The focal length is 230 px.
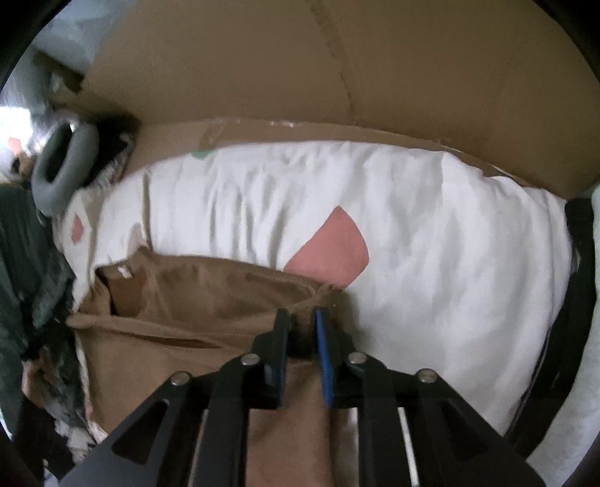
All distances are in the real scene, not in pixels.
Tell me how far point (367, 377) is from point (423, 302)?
103 millimetres

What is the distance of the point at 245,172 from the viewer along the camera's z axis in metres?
0.226

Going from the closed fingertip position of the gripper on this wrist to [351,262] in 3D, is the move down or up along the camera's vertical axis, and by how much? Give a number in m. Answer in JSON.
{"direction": "up", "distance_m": 0.028}

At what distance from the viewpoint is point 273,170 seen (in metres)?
0.213

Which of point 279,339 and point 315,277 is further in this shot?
point 315,277

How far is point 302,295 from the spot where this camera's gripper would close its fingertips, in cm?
3.7

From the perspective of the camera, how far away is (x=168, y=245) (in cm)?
24.6

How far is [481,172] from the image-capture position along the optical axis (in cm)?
14.2

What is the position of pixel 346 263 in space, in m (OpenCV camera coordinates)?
(0.033, 0.010, 0.170)

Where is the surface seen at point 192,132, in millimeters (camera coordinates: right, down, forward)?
(-181, -195, 309)

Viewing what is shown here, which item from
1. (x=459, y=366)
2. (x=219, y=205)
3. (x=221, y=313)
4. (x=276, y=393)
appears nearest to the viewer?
(x=276, y=393)

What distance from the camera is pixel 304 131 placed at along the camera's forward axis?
0.229 meters

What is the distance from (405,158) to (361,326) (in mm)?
139

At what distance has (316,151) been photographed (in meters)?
0.201

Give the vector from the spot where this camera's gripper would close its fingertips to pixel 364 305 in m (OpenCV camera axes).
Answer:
(0.044, 0.003, 0.030)

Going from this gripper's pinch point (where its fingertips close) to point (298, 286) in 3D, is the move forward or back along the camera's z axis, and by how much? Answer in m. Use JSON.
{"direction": "forward", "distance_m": 0.040}

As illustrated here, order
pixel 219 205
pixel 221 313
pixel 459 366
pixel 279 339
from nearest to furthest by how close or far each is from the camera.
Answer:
pixel 279 339
pixel 459 366
pixel 221 313
pixel 219 205

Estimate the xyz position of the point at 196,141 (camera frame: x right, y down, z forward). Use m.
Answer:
(-0.162, -0.168, 0.296)

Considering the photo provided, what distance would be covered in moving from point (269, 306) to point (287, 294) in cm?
1.8

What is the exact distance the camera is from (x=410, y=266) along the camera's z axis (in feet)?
0.498

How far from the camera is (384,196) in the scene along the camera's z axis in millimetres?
168

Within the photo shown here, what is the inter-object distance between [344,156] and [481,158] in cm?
12.8

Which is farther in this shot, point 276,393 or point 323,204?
point 323,204

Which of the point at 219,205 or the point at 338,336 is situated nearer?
the point at 338,336

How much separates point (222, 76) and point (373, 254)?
24.1 cm

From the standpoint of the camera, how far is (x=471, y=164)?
0.515ft

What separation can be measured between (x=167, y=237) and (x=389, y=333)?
263 mm
